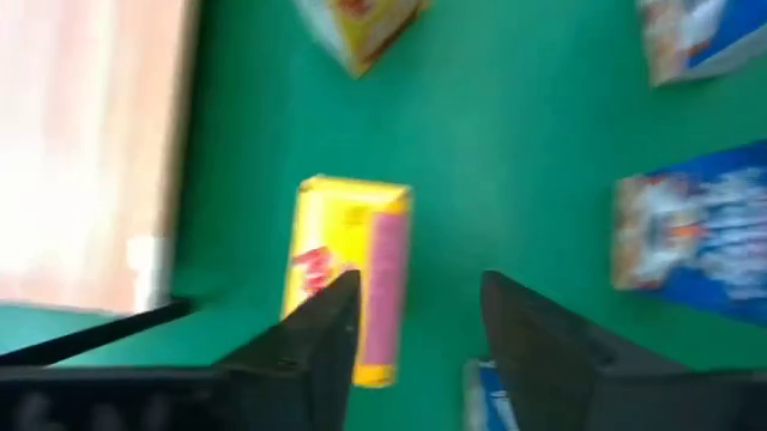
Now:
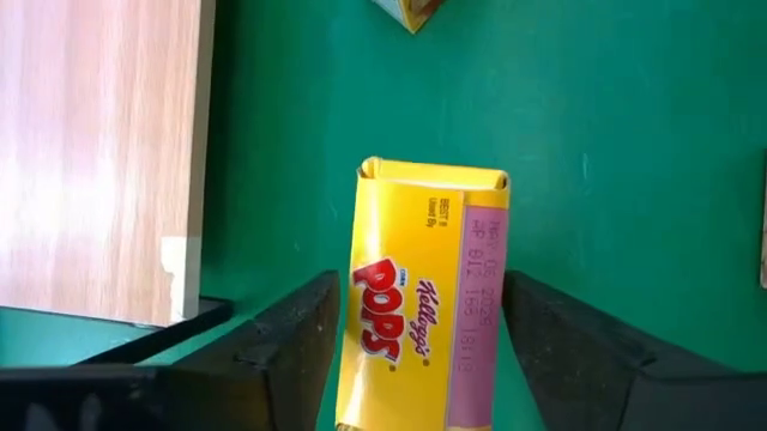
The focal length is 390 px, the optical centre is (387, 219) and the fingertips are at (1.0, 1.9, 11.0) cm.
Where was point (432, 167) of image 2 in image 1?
[358, 183]
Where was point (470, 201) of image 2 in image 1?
[378, 209]
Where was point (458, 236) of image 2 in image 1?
[369, 232]
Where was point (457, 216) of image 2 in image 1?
[368, 218]
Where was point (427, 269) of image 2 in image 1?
[347, 255]
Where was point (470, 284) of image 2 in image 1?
[379, 265]
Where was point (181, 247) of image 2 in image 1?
[148, 247]
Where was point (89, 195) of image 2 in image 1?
[69, 199]
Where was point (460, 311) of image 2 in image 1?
[372, 284]
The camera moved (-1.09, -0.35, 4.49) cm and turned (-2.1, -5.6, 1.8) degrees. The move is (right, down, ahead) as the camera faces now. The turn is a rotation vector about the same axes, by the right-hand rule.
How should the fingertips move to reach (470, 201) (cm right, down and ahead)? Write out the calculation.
Match in image 1: (378, 209)
Lens distortion: small
Without the rotation = (378, 209) rotated by (2.1, 5.6, -1.8) degrees = (416, 194)
Parallax in x = 416 − 470 = -54 px
Pixels from centre = 416 − 387 = 29 px
Depth = (focal length × move right − pixels from centre × move ahead) ÷ parallax = (390 × (-1.09) − 29 × 4.49) ÷ (-54) = (-425.1 − 130.21) ÷ (-54) = -555.31 ÷ (-54) = 10.3 cm
Right of the camera = (x − centre x) × depth ÷ focal length = (470 − 387) × 10.3 ÷ 390 = 2.2 cm
Down from the camera = (y − centre y) × depth ÷ focal length = (201 − 219) × 10.3 ÷ 390 = -0.5 cm
Offset = (right, down, depth) − fingertips = (2.2, -0.5, 10.3) − (1.0, 1.9, 11.0) = (1.2, -2.4, -0.7) cm
Would closing now pinch that exact spot? no
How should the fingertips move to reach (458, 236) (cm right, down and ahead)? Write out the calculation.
Match in image 1: (369, 232)
Lens distortion: small
Without the rotation = (369, 232) rotated by (2.1, 5.6, -1.8) degrees = (407, 218)
Parallax in x = 407 − 458 = -51 px
Pixels from centre = 407 − 387 = 20 px
Depth = (focal length × move right − pixels from centre × move ahead) ÷ parallax = (390 × (-1.09) − 20 × 4.49) ÷ (-51) = (-425.1 − 89.8) ÷ (-51) = -514.9 ÷ (-51) = 10.1 cm
Right of the camera = (x − centre x) × depth ÷ focal length = (458 − 387) × 10.1 ÷ 390 = 1.8 cm
Down from the camera = (y − centre y) × depth ÷ focal length = (236 − 219) × 10.1 ÷ 390 = 0.4 cm
Offset = (right, down, depth) − fingertips = (1.8, 0.4, 10.1) − (1.0, 1.9, 11.0) = (0.8, -1.5, -0.9) cm
Would closing now pinch that exact spot? maybe
